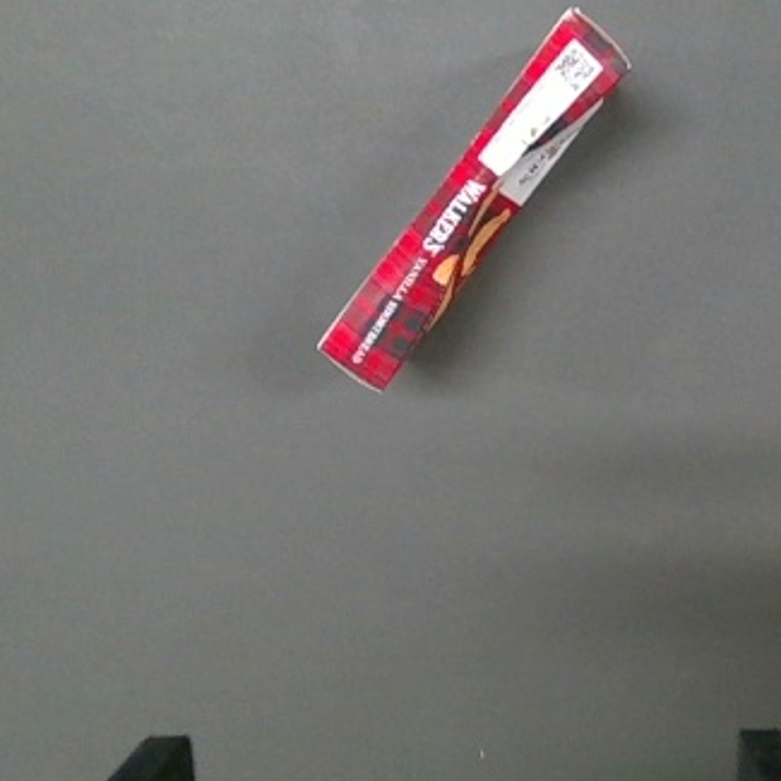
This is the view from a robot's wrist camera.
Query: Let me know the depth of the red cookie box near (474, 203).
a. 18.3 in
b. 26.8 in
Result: a.
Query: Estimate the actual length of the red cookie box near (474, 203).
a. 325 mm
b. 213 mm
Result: b.
